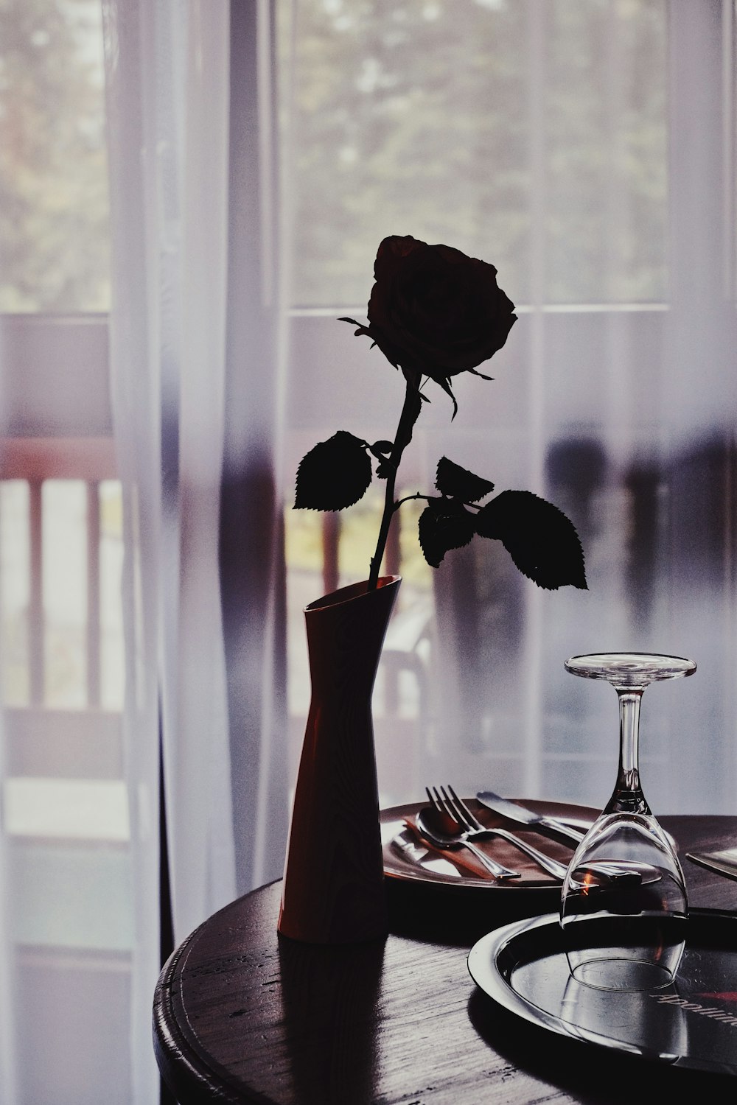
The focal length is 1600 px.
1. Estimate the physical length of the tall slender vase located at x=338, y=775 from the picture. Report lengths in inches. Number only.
7.4
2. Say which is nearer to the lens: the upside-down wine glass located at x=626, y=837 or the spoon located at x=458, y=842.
upside-down wine glass
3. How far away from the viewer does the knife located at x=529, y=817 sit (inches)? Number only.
39.2
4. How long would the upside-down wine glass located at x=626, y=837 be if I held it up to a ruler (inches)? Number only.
6.4
